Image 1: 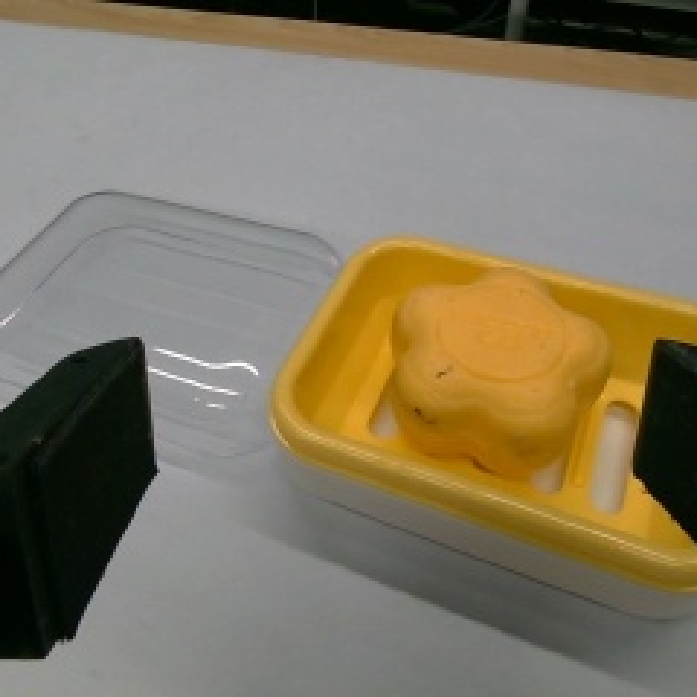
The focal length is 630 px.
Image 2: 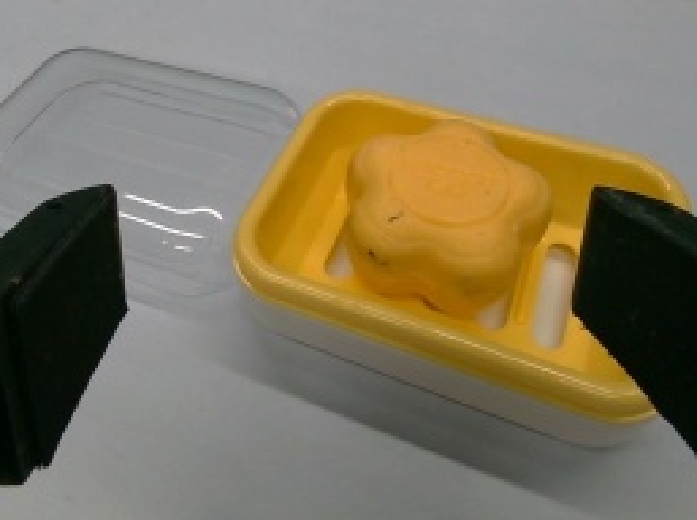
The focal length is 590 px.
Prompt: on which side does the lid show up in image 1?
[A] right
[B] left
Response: B

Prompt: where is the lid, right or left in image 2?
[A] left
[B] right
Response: A

